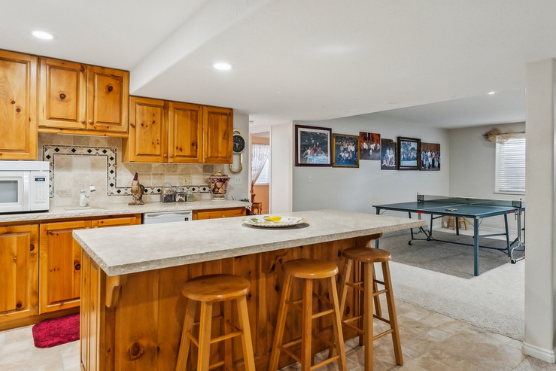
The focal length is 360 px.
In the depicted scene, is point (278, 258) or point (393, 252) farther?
point (393, 252)

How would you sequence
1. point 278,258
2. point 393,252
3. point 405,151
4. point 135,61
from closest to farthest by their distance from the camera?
point 278,258 → point 135,61 → point 393,252 → point 405,151

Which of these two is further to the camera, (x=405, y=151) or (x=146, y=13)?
(x=405, y=151)

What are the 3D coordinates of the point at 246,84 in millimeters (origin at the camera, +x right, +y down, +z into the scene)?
(-286, -919, 3229)

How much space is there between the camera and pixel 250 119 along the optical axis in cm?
560

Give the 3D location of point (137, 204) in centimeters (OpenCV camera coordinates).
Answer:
(-144, 19, 366)

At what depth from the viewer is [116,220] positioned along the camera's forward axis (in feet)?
10.6

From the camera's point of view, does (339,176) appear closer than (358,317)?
No

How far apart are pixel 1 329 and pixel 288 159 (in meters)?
4.09

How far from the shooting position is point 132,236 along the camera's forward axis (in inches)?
74.7

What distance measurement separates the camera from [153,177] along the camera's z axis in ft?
13.4

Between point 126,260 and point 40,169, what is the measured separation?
2137 mm

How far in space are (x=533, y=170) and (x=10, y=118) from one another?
4.02 meters

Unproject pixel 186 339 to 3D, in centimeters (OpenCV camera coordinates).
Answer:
(-43, 73, 170)

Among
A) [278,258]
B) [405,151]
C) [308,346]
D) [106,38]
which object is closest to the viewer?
[308,346]

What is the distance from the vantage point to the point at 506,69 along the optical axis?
2.72 m

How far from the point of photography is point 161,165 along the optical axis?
163 inches

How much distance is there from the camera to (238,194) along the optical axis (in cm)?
486

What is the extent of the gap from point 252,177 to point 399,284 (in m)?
5.04

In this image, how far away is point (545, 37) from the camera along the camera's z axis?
2054mm

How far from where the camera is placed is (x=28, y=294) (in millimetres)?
2877

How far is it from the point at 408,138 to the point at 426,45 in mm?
5505

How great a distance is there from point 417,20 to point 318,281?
1670 mm
